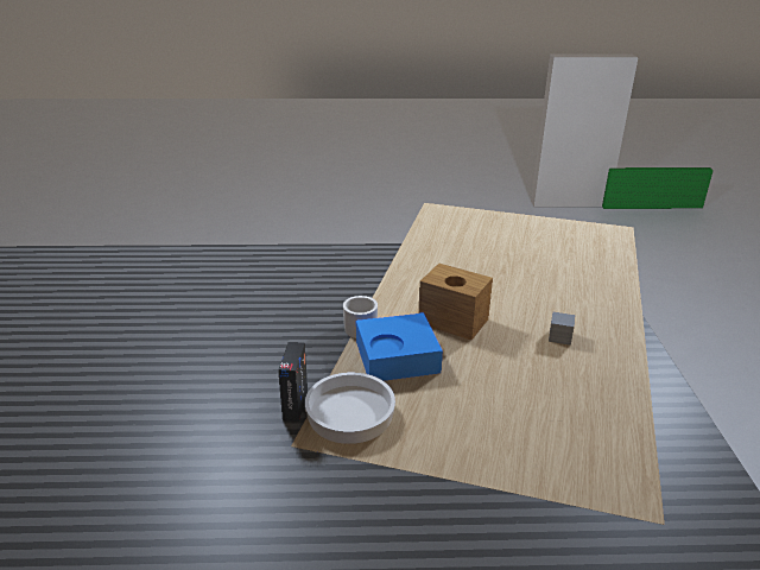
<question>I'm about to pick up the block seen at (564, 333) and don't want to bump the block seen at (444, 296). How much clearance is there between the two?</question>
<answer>approx. 9 centimetres</answer>
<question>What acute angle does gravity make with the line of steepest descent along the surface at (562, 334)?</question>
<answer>approx. 0 degrees</answer>
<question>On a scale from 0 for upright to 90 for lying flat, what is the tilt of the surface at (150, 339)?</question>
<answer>approx. 90 degrees</answer>
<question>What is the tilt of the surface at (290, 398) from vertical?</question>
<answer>approx. 0 degrees</answer>
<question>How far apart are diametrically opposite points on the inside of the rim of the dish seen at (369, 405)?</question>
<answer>approx. 10 centimetres</answer>
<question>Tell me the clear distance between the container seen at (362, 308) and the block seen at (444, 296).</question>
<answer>approx. 6 centimetres</answer>
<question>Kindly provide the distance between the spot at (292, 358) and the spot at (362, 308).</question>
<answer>approx. 21 centimetres</answer>
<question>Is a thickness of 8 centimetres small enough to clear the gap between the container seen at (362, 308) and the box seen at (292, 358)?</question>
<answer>yes</answer>
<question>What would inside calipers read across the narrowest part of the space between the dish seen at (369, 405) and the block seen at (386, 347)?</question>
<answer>approx. 1 centimetre</answer>
